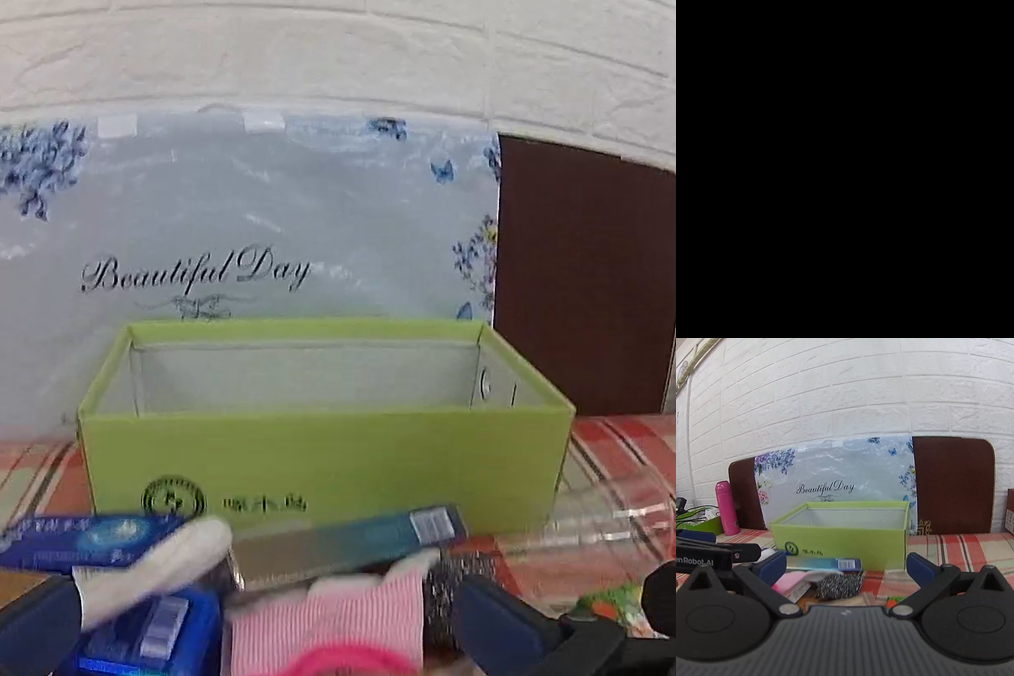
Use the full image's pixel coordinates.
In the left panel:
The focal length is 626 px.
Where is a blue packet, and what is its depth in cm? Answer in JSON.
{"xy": [78, 542], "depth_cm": 30.7}
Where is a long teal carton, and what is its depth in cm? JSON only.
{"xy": [351, 538], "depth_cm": 29.2}
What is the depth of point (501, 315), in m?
0.486
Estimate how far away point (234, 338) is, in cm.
46.4
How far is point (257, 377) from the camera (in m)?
0.475
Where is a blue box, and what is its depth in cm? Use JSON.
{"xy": [149, 668], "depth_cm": 21.2}
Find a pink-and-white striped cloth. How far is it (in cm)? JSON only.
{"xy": [330, 634], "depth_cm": 20.6}
